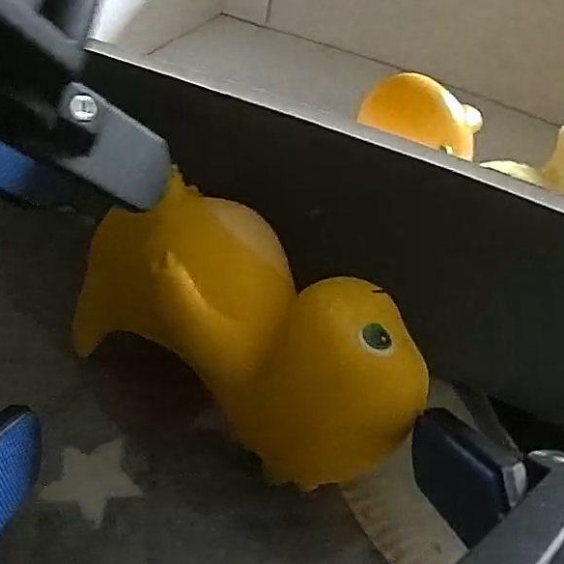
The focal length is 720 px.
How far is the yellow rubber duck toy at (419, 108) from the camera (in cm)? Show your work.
True size ≈ 3.5 cm
Opposite edges: (370, 91), (479, 129)
Size in the image = sqrt((479 - 370)^2 + (129 - 91)^2) = 115 px
Distance = focal length * true size / size in the image = 720 * 3.5 / 115 = 21.9 cm
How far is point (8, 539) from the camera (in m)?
0.155
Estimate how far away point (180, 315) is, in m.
0.161
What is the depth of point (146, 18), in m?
0.336
